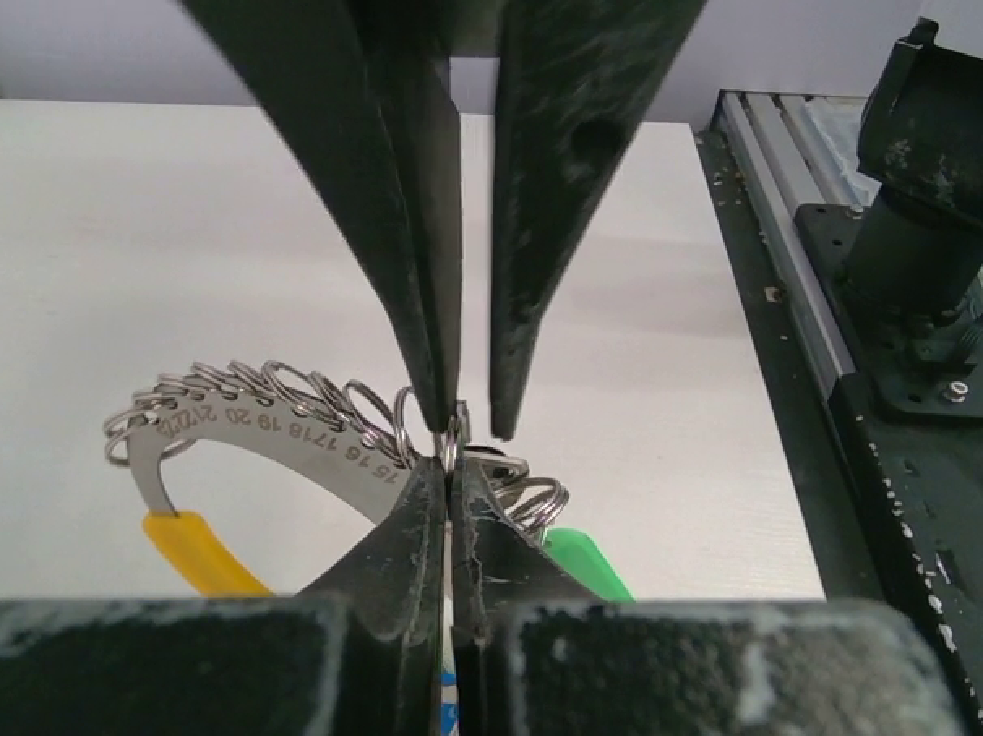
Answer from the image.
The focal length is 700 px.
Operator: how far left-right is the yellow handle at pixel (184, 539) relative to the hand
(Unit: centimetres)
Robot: Something like 7.3 centimetres left.
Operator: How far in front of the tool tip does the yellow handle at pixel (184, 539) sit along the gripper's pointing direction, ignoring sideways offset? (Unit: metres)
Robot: About 0.009 metres, forward only.
